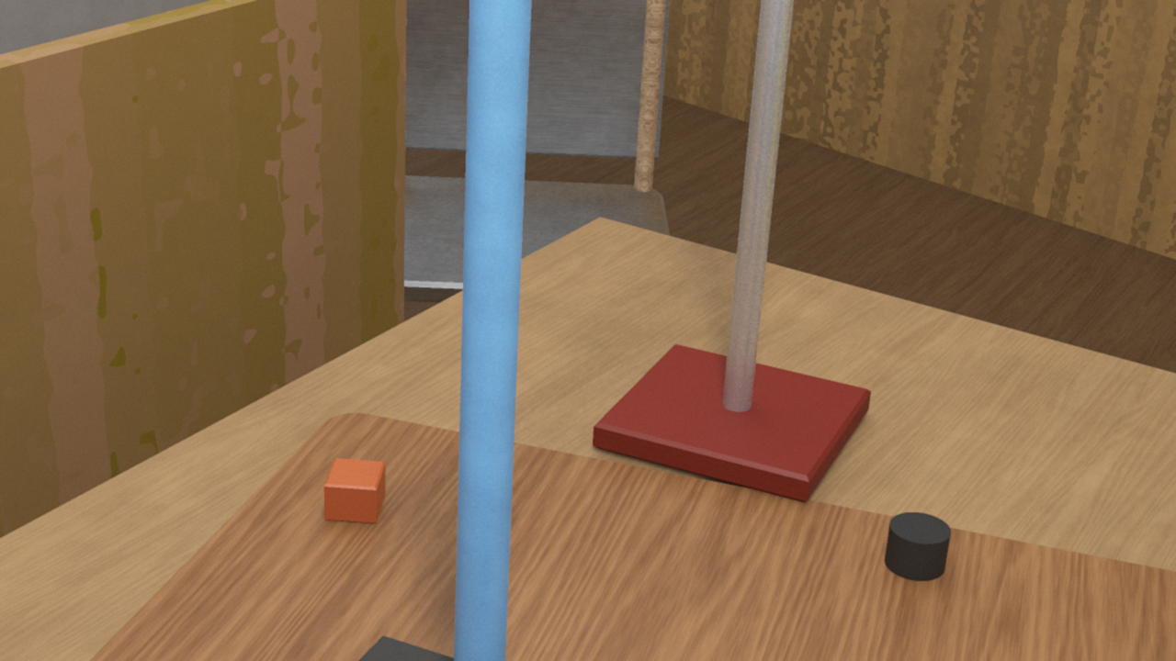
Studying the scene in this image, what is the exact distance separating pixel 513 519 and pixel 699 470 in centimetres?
10.2

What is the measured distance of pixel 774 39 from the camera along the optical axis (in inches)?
31.44

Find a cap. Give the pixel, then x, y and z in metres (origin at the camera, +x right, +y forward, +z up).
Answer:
[917,546], at (0.147, 0.764, -0.097)

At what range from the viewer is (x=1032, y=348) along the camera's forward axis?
101.1 cm

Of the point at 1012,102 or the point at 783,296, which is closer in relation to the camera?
the point at 783,296

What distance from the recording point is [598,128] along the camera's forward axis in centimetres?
258.9

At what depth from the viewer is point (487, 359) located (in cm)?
57.1

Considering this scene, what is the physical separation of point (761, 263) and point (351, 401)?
0.754 feet

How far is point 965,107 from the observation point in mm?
4009

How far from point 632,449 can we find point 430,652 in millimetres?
210

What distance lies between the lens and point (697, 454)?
2.764ft

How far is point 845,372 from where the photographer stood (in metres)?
0.97

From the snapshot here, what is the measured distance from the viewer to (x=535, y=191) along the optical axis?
259.5 cm

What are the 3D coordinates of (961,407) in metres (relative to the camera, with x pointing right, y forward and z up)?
(0.205, 0.935, -0.042)

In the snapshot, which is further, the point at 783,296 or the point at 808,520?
the point at 783,296

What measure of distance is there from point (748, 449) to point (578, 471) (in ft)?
0.28

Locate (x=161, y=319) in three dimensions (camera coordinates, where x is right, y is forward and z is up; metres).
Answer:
(-0.270, 1.080, 0.007)

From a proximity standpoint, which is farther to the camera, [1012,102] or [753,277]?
[1012,102]
